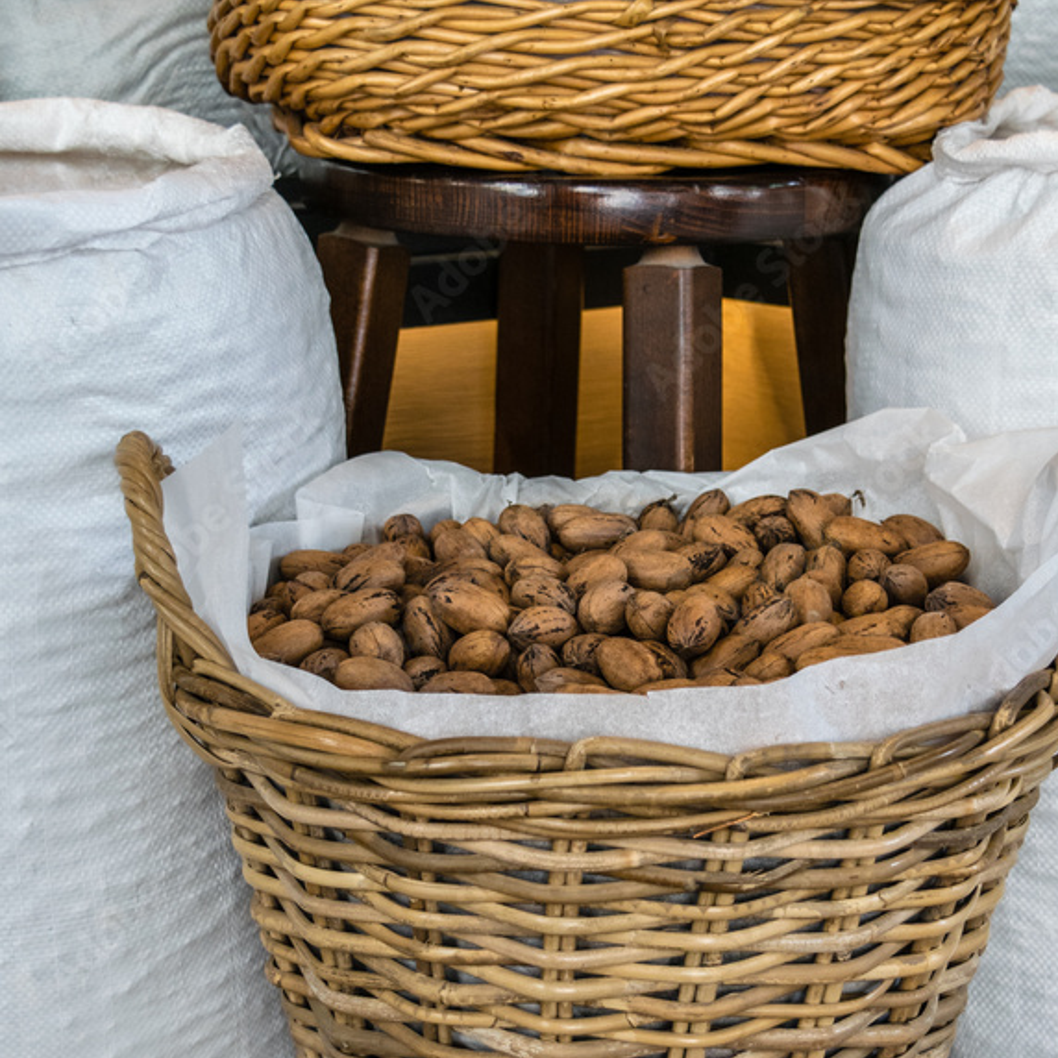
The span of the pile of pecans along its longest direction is 0.41 m.
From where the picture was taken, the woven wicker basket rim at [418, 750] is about 1.24 m away.
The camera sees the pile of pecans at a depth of 1.44 m.
